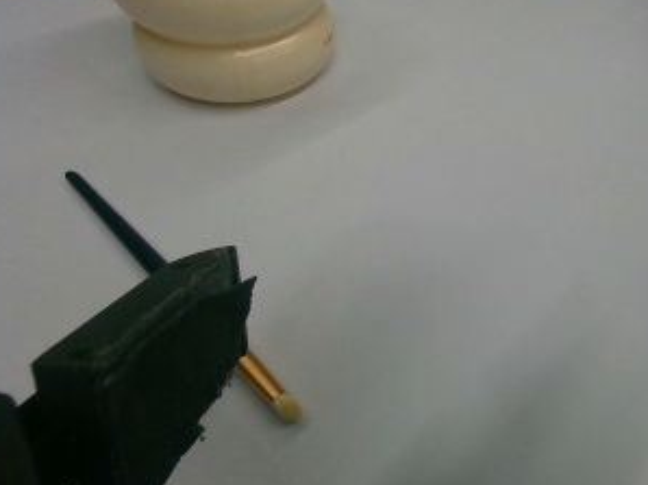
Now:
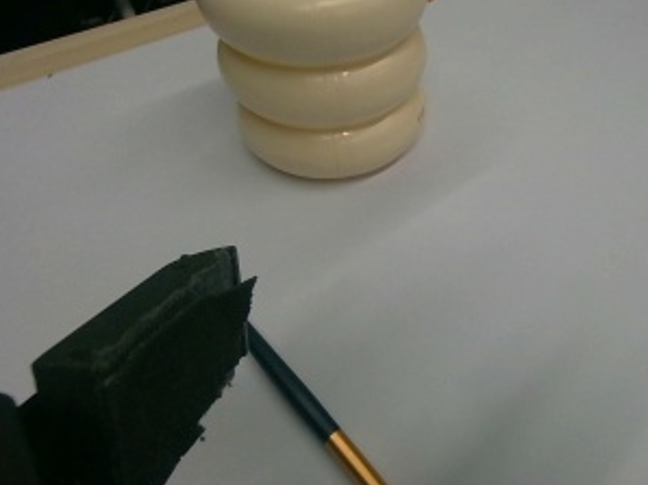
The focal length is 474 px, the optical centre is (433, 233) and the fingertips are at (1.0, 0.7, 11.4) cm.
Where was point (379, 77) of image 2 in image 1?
out of view
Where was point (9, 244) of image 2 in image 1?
out of view
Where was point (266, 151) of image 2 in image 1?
[161, 71]
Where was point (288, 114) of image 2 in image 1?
[177, 24]
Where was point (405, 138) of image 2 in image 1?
[313, 62]
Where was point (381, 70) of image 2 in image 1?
out of view
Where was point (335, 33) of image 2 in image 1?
out of view
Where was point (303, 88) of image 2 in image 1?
out of view
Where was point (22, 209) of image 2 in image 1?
out of view
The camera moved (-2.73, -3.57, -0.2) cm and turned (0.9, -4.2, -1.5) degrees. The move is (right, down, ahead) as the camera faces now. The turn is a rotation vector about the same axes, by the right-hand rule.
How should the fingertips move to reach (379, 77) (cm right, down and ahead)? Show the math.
Match in image 1: out of view, so can't triangulate
Estimated depth ~ 21.3 cm
Right of the camera = (x - centre x) * depth / focal length = (379 - 433) * 21.3 / 474 = -2.4 cm
Down from the camera = (y - centre y) * depth / focal length = (77 - 233) * 21.3 / 474 = -7.0 cm
Offset = (right, down, depth) - fingertips = (-2.4, -7.0, 21.3) - (1.0, 0.7, 11.4) = (-3.4, -7.7, 9.9) cm
Between the fingers? no
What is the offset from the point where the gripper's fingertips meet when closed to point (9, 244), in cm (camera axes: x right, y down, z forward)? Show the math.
Match in image 1: out of view, so can't triangulate
Estimated depth ~ 21.9 cm
Right of the camera ~ -19.8 cm
Down from the camera ~ 0.5 cm
Offset = (right, down, depth) - fingertips = (-19.8, 0.5, 21.9) - (1.0, 0.7, 11.4) = (-20.8, -0.2, 10.5) cm
Between the fingers? no
